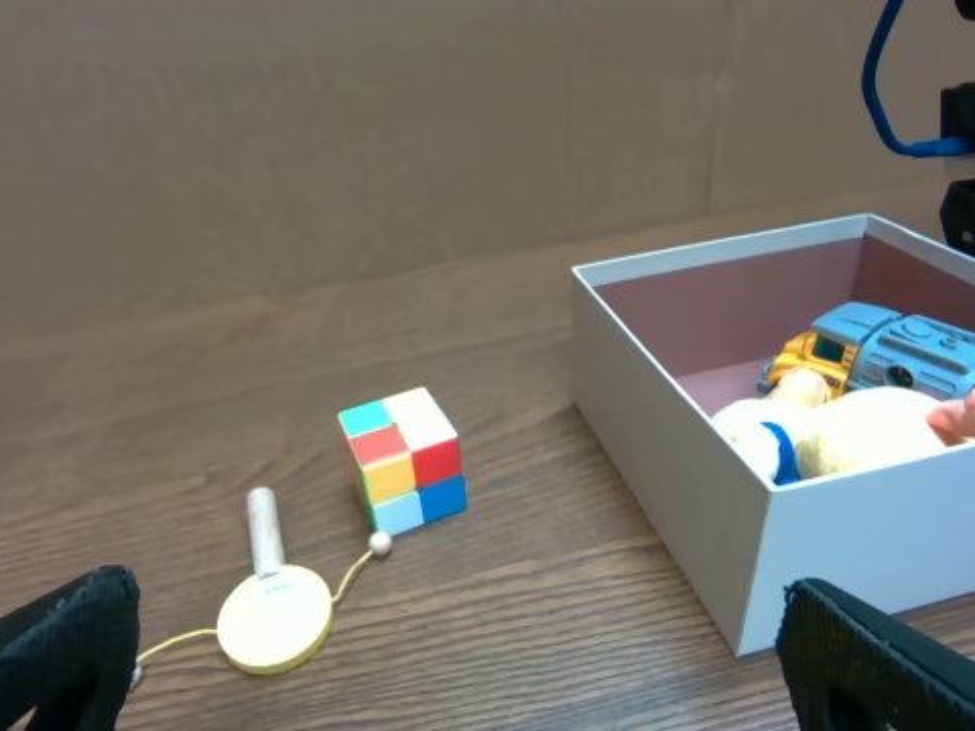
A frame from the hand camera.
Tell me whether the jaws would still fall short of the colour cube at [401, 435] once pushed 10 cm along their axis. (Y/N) Y
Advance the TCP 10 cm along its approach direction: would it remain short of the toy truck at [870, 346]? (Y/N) Y
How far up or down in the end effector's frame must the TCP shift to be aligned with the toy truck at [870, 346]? down: 6.0 cm
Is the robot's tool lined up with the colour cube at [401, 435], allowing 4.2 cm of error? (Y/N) N
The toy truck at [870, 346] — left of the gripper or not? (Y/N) N
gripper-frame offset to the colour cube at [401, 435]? left: 3.0 cm, down: 10.0 cm and forward: 20.6 cm
